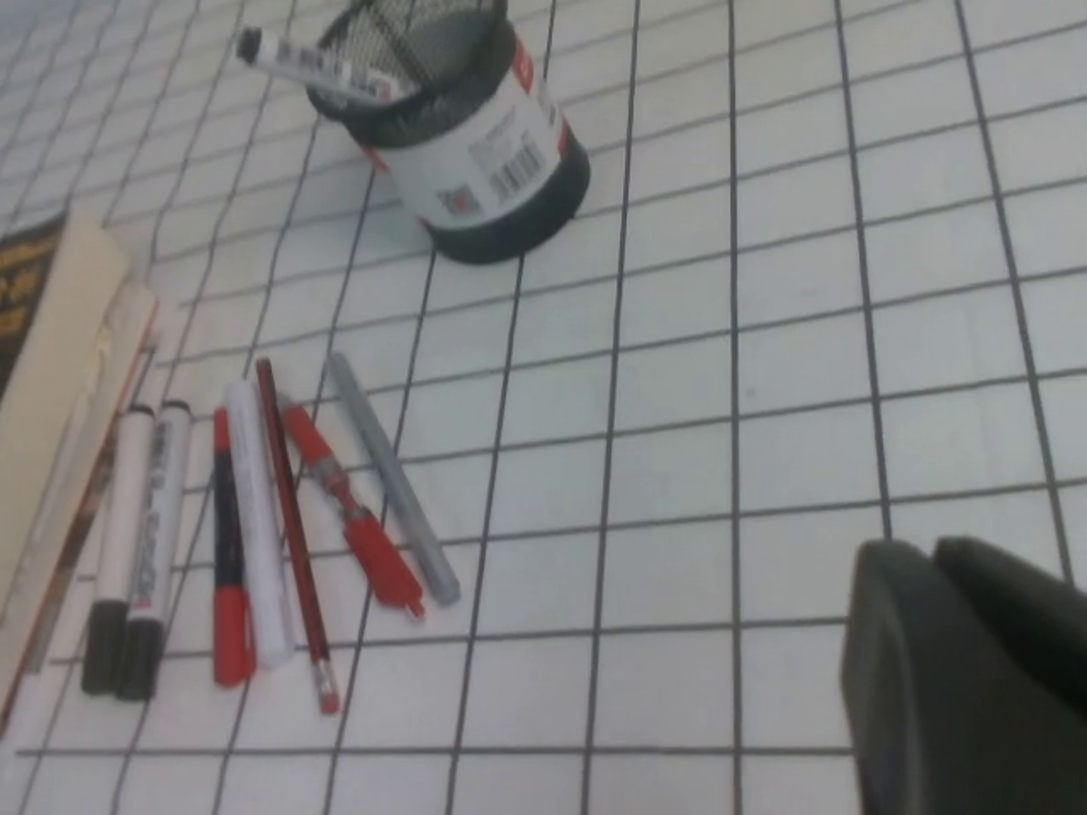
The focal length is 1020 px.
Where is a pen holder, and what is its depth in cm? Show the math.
Location: (481, 153)
Edge pixels: (391, 172), (528, 55)
Size in pixels = √((528 - 391)² + (172 - 55)²) = 180 px
True size ≈ 7.2 cm
Distance = focal length × true size / size in pixels = 1020 × 7.2 / 180 = 40.8 cm
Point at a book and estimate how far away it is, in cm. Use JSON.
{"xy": [77, 314], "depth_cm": 51.7}
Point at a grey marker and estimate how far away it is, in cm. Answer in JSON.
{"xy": [439, 576], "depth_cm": 38.1}
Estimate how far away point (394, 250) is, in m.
0.499
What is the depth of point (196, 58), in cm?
70.3
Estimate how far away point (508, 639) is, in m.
0.360
